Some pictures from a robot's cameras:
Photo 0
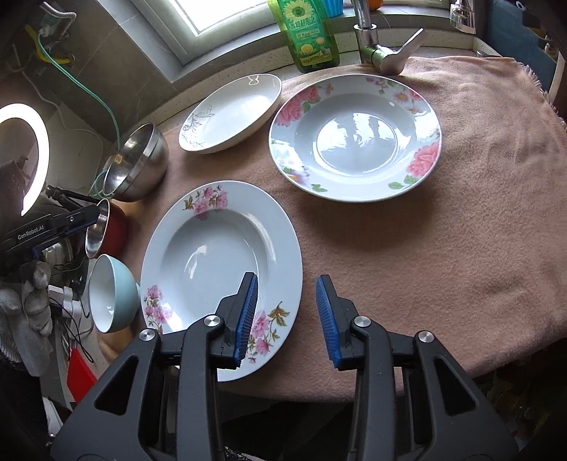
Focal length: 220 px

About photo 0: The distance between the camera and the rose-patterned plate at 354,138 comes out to 21.5 cm.
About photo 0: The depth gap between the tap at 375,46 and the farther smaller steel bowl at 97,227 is 7.0 cm.
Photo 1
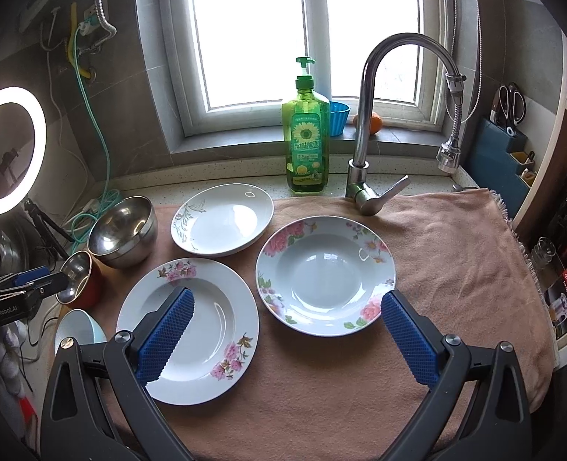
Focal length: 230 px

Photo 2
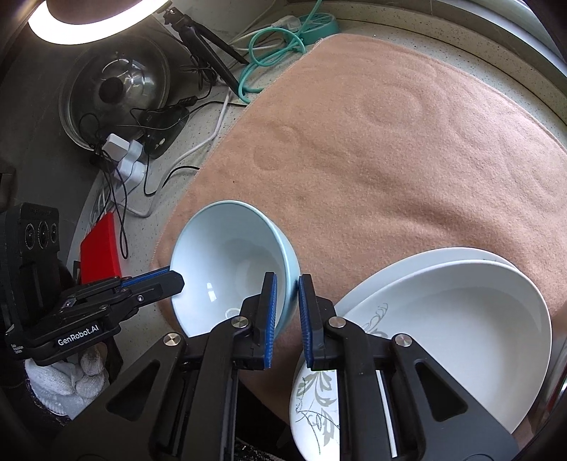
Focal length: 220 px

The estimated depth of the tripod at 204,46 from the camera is 24.1 cm.
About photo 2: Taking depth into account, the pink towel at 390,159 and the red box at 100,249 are 54.7 cm apart.
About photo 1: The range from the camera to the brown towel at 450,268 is 28.2 cm.
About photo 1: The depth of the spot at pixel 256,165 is 53.1 cm.
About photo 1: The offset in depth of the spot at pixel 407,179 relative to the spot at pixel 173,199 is -19.2 cm.
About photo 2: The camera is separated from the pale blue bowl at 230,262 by 17.0 cm.
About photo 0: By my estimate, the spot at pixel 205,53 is 43.0 cm from the camera.
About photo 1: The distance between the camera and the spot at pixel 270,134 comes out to 53.2 cm.
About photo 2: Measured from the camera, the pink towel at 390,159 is 16.4 cm away.
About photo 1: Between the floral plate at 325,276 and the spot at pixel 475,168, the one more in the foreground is the floral plate at 325,276.
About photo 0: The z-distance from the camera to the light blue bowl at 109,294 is 23.7 cm.
